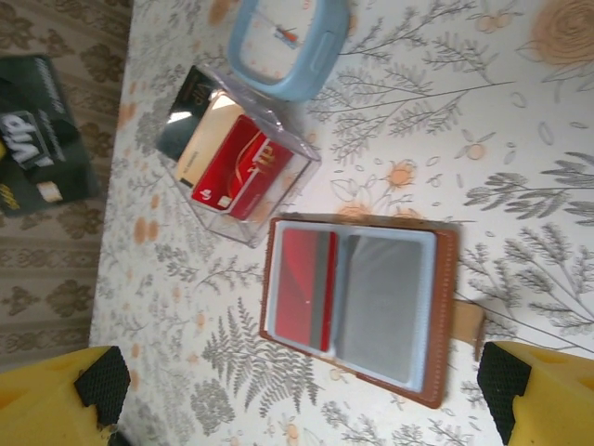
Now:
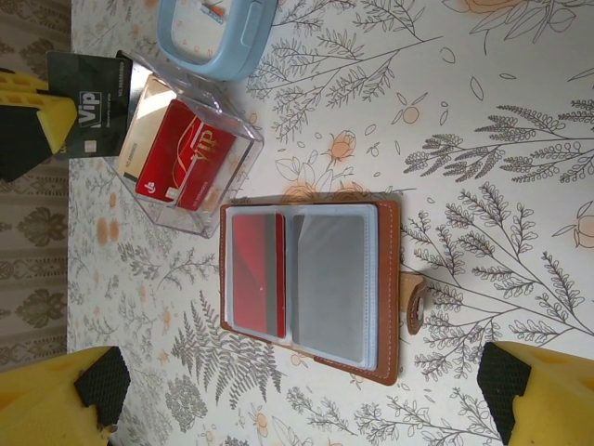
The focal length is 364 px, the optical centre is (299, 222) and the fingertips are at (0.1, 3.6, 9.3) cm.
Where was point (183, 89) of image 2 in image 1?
[249, 106]
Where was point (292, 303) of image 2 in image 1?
[338, 319]
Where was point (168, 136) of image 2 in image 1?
[231, 148]
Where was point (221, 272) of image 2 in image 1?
[264, 282]
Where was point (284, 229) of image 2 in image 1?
[337, 246]
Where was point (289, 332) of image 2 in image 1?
[332, 346]
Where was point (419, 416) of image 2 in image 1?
[461, 443]
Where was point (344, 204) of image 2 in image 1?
[402, 230]
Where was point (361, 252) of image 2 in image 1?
[416, 276]
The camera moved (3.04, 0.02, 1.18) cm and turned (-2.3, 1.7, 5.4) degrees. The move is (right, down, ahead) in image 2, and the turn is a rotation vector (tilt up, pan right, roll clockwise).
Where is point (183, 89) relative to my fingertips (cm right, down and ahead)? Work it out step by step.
In image 1: (249, 106)
Lens distortion: small
With the camera's turn undone = (249, 106) rotated by (2.3, -1.7, -5.4) degrees = (226, 95)
Disparity in x = 226 − 183 = 43 px
Pixels from centre = 226 − 299 = -73 px
Depth = (focal length × move right − pixels from centre × move ahead) ÷ disparity = (364 × 3.04 − (-73) × 1.18) ÷ 43 = (1106.56 − (-86.14)) ÷ 43 = 1192.7 ÷ 43 = 27.7 cm
Right of the camera ≈ -8.9 cm
Down from the camera ≈ -10.2 cm
From the fingertips = (right, down, depth) − fingertips = (-8.9, -10.2, 27.7) − (0.1, 3.6, 9.3) = (-9.0, -13.8, 18.4) cm
If I closed now, would that point be between the fingertips? no
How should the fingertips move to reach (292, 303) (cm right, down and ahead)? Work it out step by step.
In image 1: (338, 319)
Lens distortion: small
With the camera's turn undone = (338, 319) rotated by (2.3, -1.7, -5.4) degrees = (335, 300)
Disparity in x = 335 − 292 = 43 px
Pixels from centre = 335 − 299 = 36 px
Depth = (focal length × move right − pixels from centre × move ahead) ÷ disparity = (364 × 3.04 − 36 × 1.18) ÷ 43 = (1106.56 − 42.48) ÷ 43 = 1064.08 ÷ 43 = 24.7 cm
Right of the camera = (x − centre x) × depth ÷ focal length = (292 − 299) × 24.7 ÷ 364 = -0.5 cm
Down from the camera = (y − centre y) × depth ÷ focal length = (303 − 222) × 24.7 ÷ 364 = 5.5 cm
From the fingertips = (right, down, depth) − fingertips = (-0.5, 5.5, 24.7) − (0.1, 3.6, 9.3) = (-0.6, 1.9, 15.4) cm
If I closed now, would that point be between the fingertips? no
